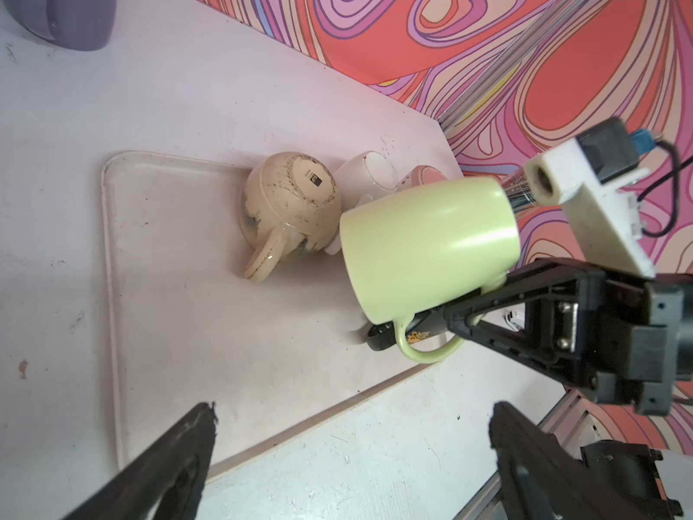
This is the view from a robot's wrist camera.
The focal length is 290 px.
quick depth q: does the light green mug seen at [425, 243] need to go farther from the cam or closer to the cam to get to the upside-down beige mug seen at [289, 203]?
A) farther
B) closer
A
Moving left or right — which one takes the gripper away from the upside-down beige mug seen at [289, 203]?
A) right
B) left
A
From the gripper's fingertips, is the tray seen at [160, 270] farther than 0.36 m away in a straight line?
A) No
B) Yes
A
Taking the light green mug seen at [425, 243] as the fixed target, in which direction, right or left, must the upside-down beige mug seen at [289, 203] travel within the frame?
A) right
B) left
A
